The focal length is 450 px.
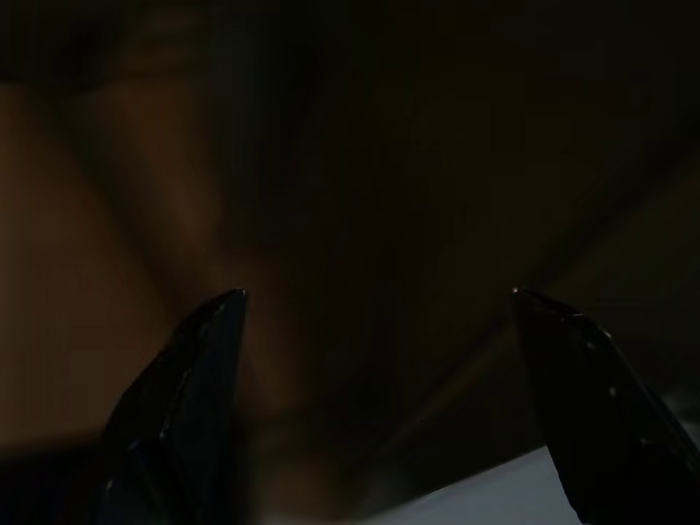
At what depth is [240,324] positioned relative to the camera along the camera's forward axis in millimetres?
106

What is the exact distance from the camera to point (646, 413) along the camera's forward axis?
0.068 metres

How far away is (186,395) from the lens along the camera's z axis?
7.2 centimetres

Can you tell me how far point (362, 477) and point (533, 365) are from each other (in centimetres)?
81.9

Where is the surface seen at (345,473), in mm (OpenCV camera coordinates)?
(-18, 404, 853)

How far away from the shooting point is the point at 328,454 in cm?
84.3

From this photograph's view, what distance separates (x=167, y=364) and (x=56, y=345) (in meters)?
0.931

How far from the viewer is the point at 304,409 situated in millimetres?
793

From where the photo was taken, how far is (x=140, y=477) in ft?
0.212

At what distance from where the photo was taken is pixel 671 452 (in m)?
0.064

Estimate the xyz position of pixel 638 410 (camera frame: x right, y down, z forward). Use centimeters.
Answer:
(4.5, 2.3, 6.9)

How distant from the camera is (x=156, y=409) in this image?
6.9 cm

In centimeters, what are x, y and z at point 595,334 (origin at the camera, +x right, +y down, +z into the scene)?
(4.7, 1.3, 8.4)

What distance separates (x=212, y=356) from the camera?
3.38 inches
